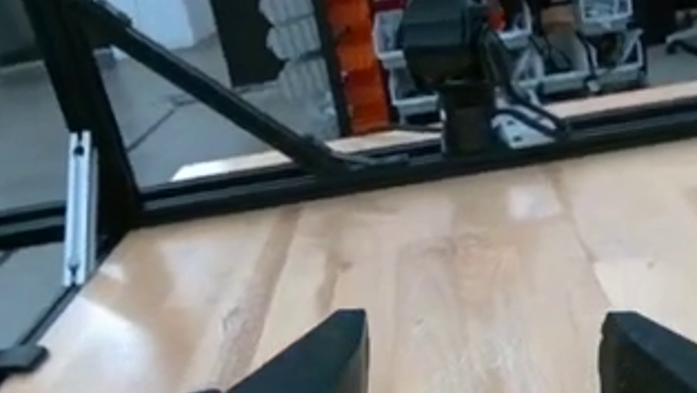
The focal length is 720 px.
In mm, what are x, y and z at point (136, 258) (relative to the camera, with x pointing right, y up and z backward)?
(-193, -58, -678)

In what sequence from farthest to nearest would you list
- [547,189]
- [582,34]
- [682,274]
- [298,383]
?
[582,34]
[547,189]
[682,274]
[298,383]

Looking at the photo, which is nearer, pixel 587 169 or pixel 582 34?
pixel 587 169

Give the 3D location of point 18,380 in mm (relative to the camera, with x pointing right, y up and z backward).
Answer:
(-229, -129, -519)

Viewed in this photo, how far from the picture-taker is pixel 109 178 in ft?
2.409

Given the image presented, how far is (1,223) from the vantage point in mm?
806

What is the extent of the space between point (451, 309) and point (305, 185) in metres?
0.280

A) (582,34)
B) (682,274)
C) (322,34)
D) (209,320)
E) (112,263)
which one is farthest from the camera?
(322,34)

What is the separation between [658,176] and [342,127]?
7.467 ft

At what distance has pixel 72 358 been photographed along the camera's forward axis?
53.3 cm

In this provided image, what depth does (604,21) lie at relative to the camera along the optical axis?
2137 mm

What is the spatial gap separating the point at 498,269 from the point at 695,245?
140 mm

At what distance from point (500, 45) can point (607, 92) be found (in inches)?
68.14

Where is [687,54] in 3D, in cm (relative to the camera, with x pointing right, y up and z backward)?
(163.2, 68.4, -333.4)

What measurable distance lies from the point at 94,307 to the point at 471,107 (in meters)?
0.382

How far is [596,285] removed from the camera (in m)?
0.467

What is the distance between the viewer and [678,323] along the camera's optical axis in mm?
409

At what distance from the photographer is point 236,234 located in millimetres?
684

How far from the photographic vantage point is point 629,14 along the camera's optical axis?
7.027 feet

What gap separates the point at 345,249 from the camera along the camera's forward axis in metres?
0.602

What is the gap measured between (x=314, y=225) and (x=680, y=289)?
0.329 meters

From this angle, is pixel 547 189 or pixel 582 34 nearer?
pixel 547 189
